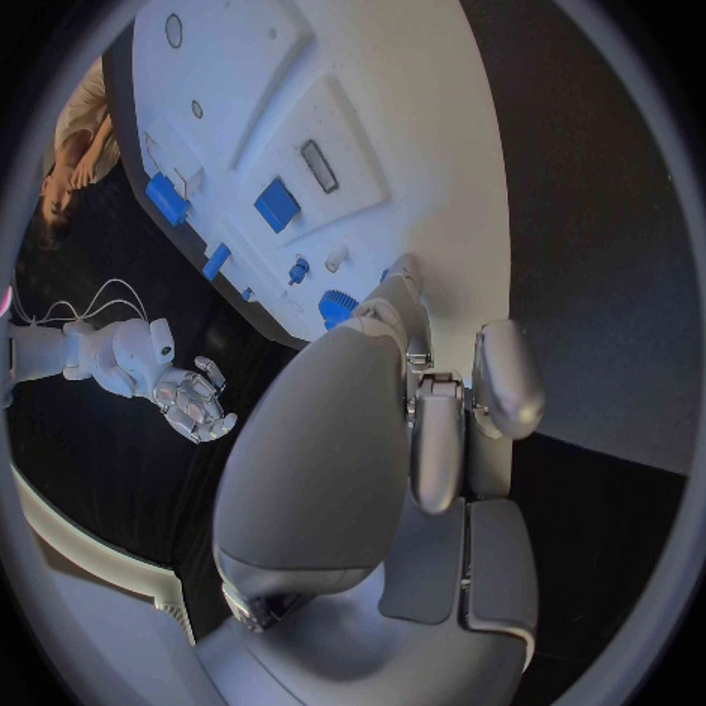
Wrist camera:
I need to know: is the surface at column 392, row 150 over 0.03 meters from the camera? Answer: Yes
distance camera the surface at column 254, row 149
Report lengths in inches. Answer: 4.0 inches from the camera.
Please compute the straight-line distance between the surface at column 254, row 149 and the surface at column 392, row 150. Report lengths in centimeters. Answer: Somewhere around 9.2 centimeters.
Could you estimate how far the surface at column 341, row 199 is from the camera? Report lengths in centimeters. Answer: Roughly 10.0 centimeters from the viewpoint.
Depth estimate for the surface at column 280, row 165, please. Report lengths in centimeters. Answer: It's roughly 9.7 centimeters from the lens.
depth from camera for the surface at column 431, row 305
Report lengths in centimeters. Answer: Roughly 13.9 centimeters from the viewpoint.
